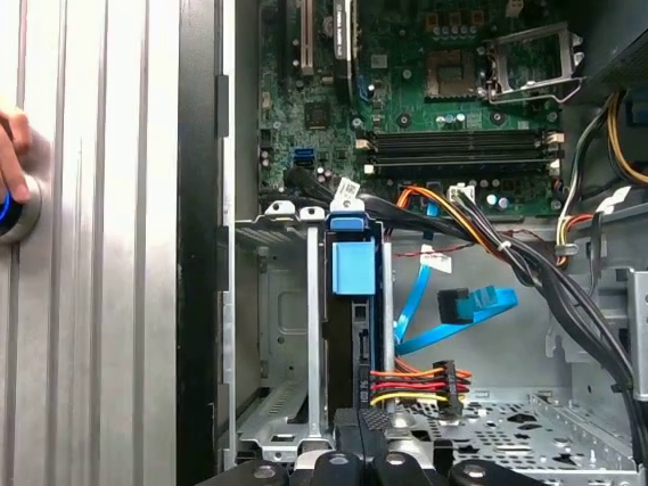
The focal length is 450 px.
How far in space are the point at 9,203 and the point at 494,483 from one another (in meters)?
0.429

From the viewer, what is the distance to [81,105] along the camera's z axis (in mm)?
419

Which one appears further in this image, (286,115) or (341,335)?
(286,115)

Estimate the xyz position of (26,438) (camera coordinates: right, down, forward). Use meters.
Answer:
(-0.264, 0.174, 0.396)

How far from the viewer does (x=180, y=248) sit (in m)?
0.216

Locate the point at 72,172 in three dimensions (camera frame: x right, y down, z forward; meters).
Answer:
(-0.230, -0.064, 0.414)

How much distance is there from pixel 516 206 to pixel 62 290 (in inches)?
15.68

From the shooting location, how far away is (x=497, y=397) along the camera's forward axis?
35.9 cm

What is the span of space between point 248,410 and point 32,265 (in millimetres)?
252

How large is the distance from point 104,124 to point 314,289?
0.301 meters

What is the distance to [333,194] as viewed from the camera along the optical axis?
1.003ft

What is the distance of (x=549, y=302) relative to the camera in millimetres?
263

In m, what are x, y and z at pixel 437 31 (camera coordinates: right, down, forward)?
(0.092, -0.172, 0.368)

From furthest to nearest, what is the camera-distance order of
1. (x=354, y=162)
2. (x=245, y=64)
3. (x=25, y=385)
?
(x=25, y=385)
(x=354, y=162)
(x=245, y=64)

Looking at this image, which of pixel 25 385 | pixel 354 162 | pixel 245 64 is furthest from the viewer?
pixel 25 385

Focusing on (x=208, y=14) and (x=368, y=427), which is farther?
(x=208, y=14)

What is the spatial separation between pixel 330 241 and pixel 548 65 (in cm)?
25.5

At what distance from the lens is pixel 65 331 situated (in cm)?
40.1

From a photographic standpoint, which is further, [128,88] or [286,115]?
[128,88]

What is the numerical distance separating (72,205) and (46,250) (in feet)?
0.156

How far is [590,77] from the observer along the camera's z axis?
0.328 meters

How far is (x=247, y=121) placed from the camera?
13.58 inches

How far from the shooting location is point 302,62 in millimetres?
368
